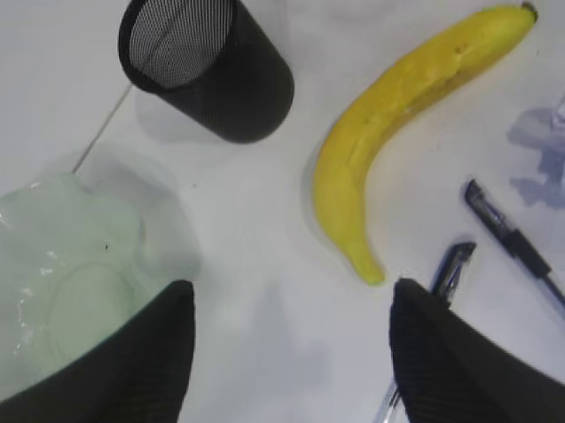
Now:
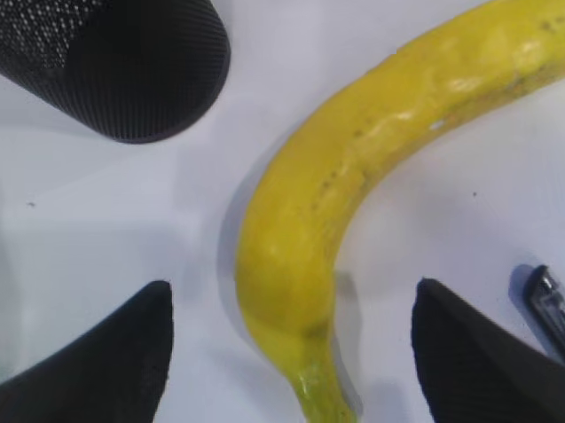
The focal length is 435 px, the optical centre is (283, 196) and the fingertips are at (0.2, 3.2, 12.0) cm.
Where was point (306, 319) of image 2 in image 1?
[350, 219]
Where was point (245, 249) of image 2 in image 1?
[315, 188]
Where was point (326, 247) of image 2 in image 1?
[356, 182]
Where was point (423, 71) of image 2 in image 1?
[397, 82]
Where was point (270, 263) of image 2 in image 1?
[328, 193]
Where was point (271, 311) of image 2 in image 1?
[332, 216]
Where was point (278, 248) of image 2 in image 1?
[332, 185]
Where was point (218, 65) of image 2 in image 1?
[288, 92]
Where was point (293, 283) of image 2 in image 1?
[341, 200]
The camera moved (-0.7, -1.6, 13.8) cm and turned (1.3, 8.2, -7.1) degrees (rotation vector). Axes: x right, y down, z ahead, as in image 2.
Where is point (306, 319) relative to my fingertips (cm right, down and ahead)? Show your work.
Match in image 1: (350, 219)
Lens distortion: small
With the camera's turn undone = (350, 219) rotated by (-1.3, -8.2, 7.1) degrees = (284, 233)
Disparity in y = 233 - 319 = -86 px
Pixels from centre = 233 - 196 = 37 px
Depth = (focal length × move down - pixels from centre × move ahead) / disparity = (435 × (-1.6) - 37 × 13.8) / (-86) = (-696 - 510.6) / (-86) = -1206.6 / (-86) = 14.0 cm
Right of the camera = (x - centre x) × depth / focal length = (306 - 283) × 14.0 / 435 = 0.7 cm
Down from the camera = (y - centre y) × depth / focal length = (319 - 196) × 14.0 / 435 = 4.0 cm
From the fingertips = (right, down, depth) - fingertips = (0.7, 4.0, 14.0) - (0.2, 3.2, 12.0) = (0.5, 0.8, 2.0) cm
Between the fingers? no
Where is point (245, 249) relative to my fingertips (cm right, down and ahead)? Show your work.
Match in image 1: (315, 188)
Lens distortion: small
With the camera's turn undone = (315, 188) rotated by (-1.3, -8.2, 7.1) degrees = (253, 198)
Disparity in y = 198 - 249 = -51 px
Pixels from centre = 198 - 196 = 2 px
Depth = (focal length × move down - pixels from centre × move ahead) / disparity = (435 × (-1.6) - 2 × 13.8) / (-51) = (-696 - 27.6) / (-51) = -723.6 / (-51) = 14.2 cm
Right of the camera = (x - centre x) × depth / focal length = (245 - 283) × 14.2 / 435 = -1.2 cm
Down from the camera = (y - centre y) × depth / focal length = (249 - 196) × 14.2 / 435 = 1.7 cm
From the fingertips = (right, down, depth) - fingertips = (-1.2, 1.7, 14.2) - (0.2, 3.2, 12.0) = (-1.4, -1.5, 2.2) cm
Between the fingers? no
